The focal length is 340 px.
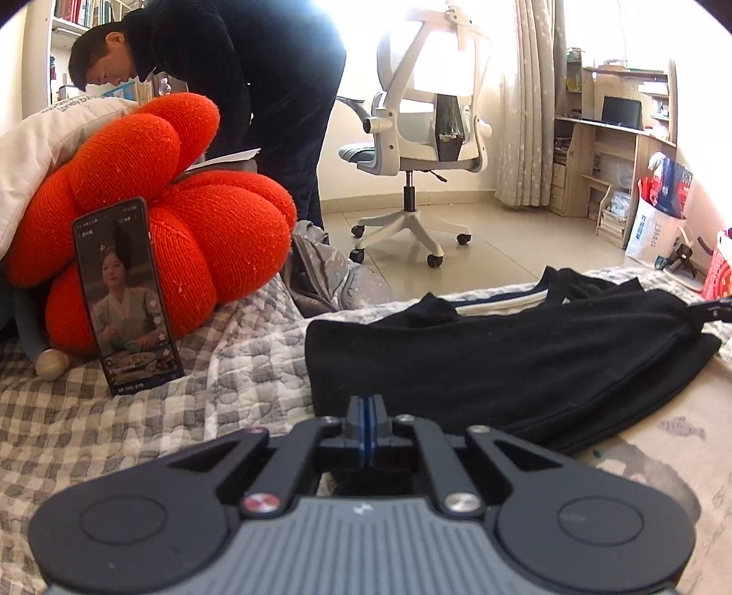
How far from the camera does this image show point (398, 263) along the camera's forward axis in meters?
1.382

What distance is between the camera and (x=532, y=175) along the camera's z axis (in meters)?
1.896

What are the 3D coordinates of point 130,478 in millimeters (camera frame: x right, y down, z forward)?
(-51, 35, 57)

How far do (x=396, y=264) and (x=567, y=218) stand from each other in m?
1.467

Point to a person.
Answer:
(256,83)

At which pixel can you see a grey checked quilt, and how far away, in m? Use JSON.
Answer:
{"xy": [137, 421], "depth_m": 0.213}

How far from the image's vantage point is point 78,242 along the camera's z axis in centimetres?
20.9

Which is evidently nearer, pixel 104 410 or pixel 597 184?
pixel 104 410

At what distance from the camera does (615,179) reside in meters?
1.568

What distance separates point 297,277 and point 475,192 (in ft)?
6.420

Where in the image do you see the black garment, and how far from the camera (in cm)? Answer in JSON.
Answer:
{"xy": [503, 357], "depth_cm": 23.1}

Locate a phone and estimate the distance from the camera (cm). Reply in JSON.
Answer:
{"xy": [128, 293], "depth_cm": 23.2}

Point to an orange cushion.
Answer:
[151,211]

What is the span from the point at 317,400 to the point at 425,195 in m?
2.154

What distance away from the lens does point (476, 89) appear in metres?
1.041

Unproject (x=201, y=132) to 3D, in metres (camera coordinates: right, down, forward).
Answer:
(-0.191, -0.227, 0.333)

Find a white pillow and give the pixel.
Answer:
[41, 142]

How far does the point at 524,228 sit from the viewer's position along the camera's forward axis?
174.9 centimetres

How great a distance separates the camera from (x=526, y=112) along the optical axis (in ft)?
5.472

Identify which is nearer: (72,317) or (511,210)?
(72,317)

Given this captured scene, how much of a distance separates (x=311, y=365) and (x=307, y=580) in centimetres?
17.7

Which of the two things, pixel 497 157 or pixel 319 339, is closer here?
pixel 319 339

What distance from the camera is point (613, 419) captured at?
0.171 metres
